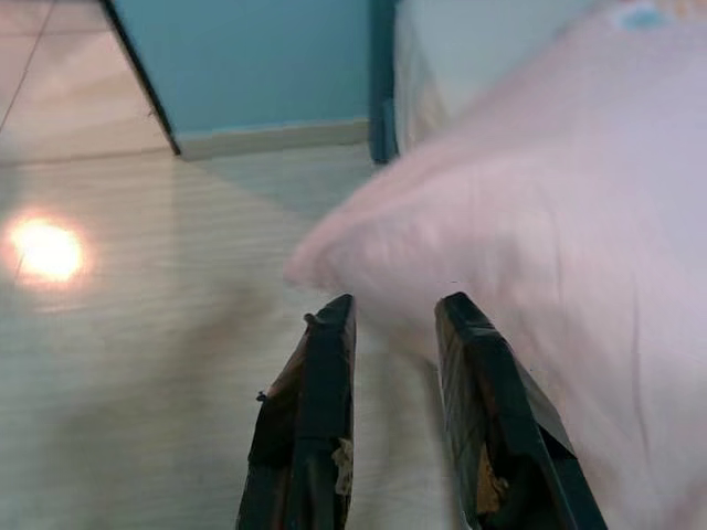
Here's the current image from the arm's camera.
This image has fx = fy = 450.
<question>In this picture, how far from the camera is the surface at x=192, y=145?</question>
<answer>approx. 948 mm</answer>
<question>How much distance separates the camera from the surface at x=82, y=285?</question>
<answer>approx. 848 mm</answer>
<question>Estimate the camera's range to the surface at x=403, y=39.</question>
<answer>approx. 577 mm</answer>
<question>How long would a straight line from the surface at x=403, y=39 to the surface at x=249, y=150 be?</question>
<answer>approx. 504 mm</answer>
<question>The surface at x=249, y=150 — depth?</question>
<answer>approx. 982 mm</answer>
